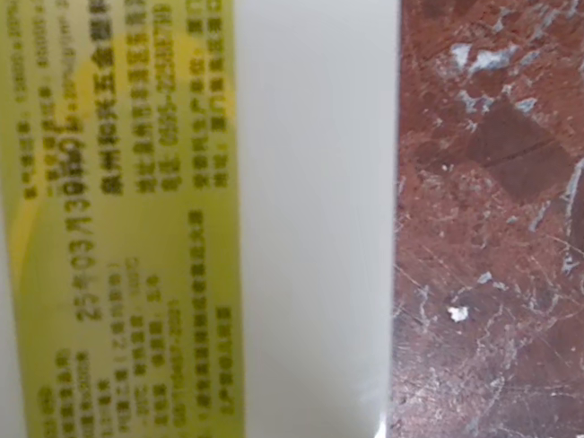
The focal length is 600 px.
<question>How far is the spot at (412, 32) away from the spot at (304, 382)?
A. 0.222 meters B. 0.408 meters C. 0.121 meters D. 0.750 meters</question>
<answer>C.</answer>
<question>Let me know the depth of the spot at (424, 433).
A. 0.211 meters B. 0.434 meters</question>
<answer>A.</answer>
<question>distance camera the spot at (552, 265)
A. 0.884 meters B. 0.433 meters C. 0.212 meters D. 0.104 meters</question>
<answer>C.</answer>
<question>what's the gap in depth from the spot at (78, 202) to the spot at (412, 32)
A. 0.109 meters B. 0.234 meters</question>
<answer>A.</answer>
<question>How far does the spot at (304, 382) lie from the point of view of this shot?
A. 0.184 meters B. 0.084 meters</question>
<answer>B.</answer>
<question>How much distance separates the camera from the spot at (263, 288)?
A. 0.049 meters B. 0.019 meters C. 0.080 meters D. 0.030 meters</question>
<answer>C.</answer>
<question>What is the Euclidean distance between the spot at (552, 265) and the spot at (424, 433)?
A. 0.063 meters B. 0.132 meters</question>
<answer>A.</answer>
